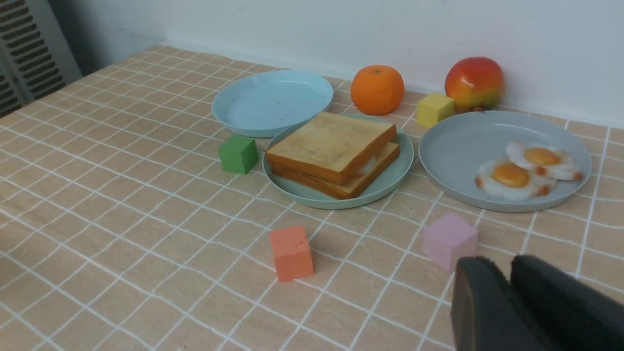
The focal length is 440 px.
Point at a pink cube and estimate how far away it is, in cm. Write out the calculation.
Location: (449, 241)
Edge pixels: (427, 257), (471, 225)
Size in the image = sqrt((471 - 427)^2 + (257 - 225)^2) = 54 px
Actual size: about 5.0 cm
Depth = focal length * actual size / size in the image = 440 * 5.0 / 54 = 40.7 cm
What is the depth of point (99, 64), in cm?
115.4
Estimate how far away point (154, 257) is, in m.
0.461
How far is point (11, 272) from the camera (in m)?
0.462
